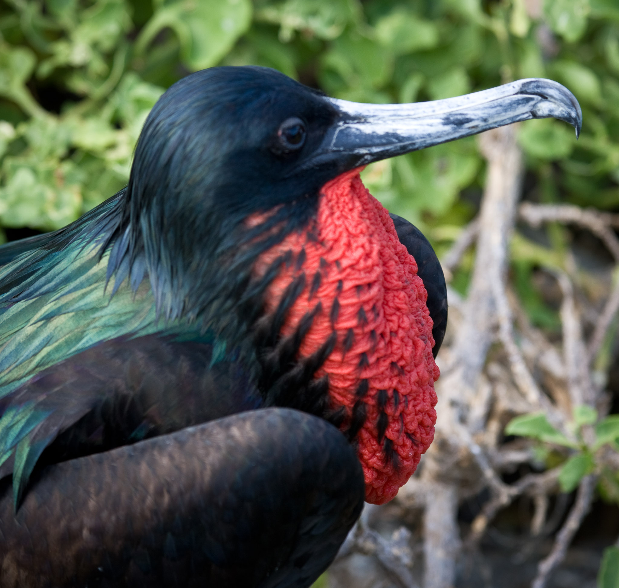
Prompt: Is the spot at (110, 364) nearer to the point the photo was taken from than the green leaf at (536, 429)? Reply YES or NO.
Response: YES.

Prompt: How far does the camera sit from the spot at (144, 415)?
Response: About 48.0 centimetres.

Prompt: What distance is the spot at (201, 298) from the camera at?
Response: About 48.6 centimetres.

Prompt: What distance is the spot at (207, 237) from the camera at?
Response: About 47.8 centimetres.

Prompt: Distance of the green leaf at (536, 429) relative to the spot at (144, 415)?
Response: About 24.0 centimetres.

